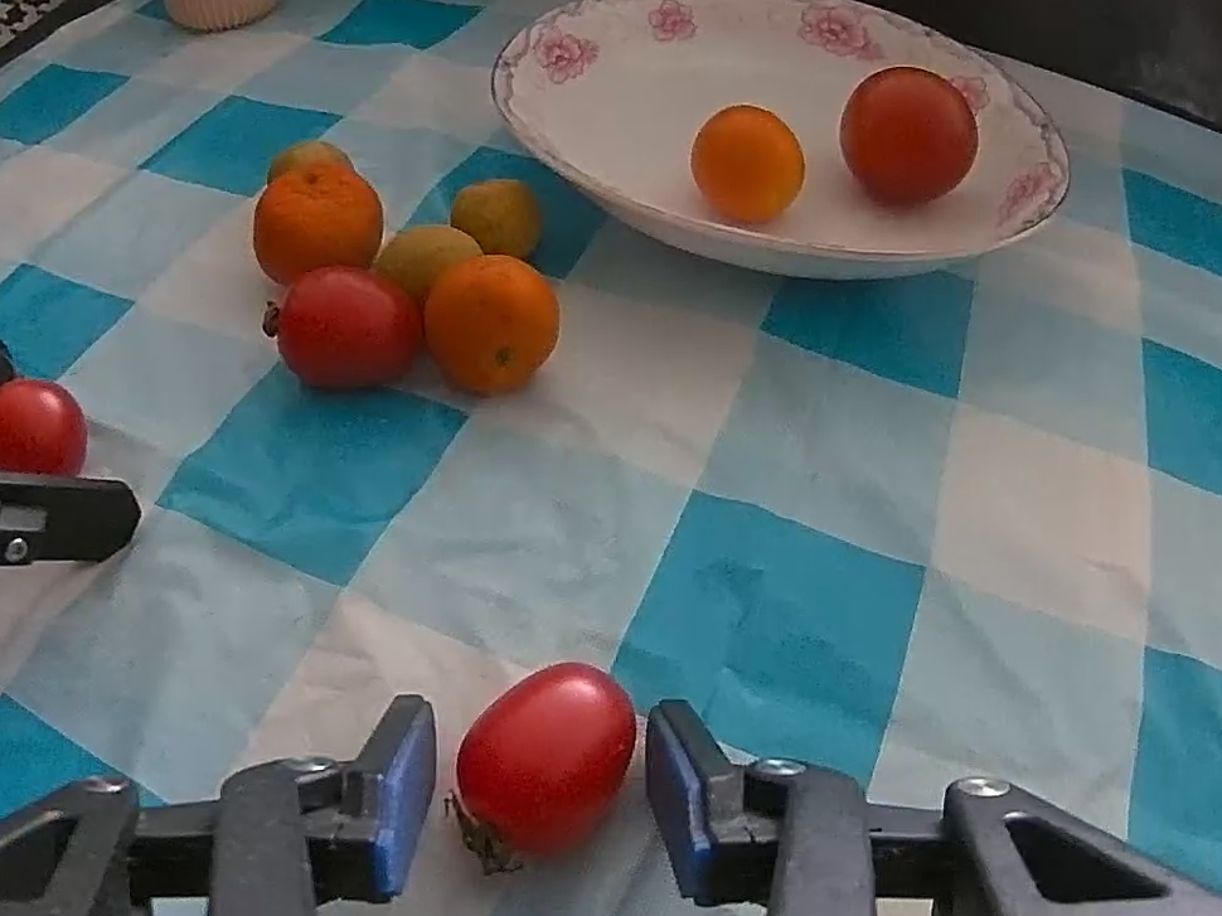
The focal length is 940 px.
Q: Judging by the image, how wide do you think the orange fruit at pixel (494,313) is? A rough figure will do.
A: Around 3 centimetres
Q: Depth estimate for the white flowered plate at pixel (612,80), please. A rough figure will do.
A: Around 31 centimetres
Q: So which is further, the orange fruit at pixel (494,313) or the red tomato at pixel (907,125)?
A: The red tomato
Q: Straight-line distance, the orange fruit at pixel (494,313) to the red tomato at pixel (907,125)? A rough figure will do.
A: Around 14 centimetres
